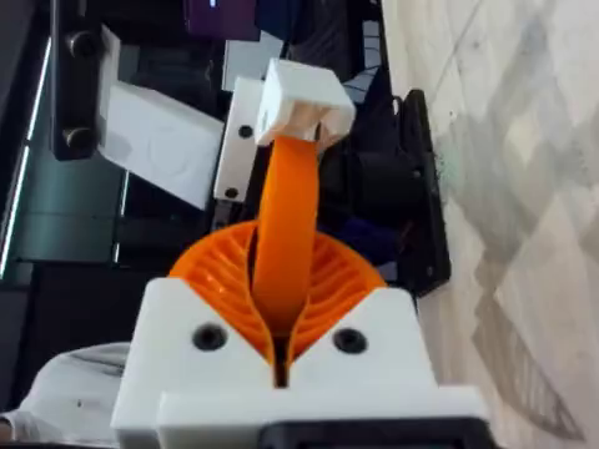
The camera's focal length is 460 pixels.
(1) Looking at this photo, what's the depth of the point at x=491, y=109?
Solution: Approximately 0.36 meters.
(2) Which is the more distant of the point at x=121, y=145 and the point at x=150, y=261?
Solution: The point at x=150, y=261.
(3) Distance of the point at x=217, y=337 from the lens?
Solution: Approximately 0.12 meters.
